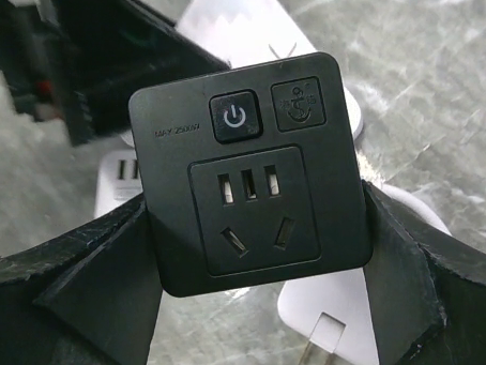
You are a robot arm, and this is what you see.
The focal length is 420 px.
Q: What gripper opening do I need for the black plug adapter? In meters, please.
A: 0.058
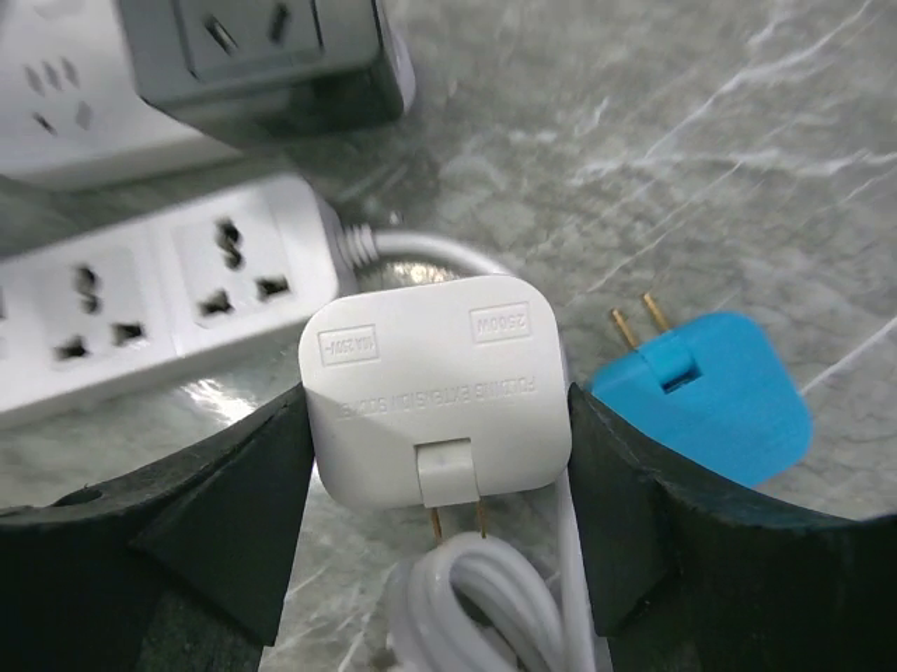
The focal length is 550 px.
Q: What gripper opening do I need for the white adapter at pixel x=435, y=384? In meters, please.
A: 0.063
